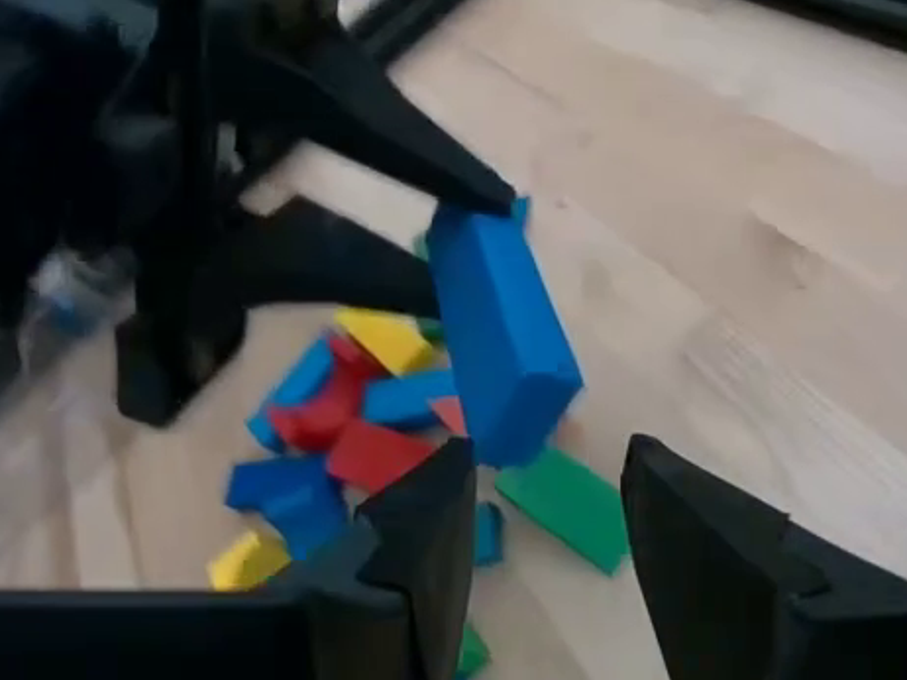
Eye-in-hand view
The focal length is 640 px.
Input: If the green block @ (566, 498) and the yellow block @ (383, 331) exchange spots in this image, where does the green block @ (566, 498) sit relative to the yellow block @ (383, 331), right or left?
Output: left
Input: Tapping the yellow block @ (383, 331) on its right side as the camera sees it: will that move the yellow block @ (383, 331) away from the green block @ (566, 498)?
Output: yes
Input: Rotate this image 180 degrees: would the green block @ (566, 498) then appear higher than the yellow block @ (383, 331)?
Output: yes
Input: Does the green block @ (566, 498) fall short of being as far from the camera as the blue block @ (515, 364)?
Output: no
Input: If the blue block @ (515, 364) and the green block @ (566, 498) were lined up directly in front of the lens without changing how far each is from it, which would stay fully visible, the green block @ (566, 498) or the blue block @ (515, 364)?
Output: the blue block
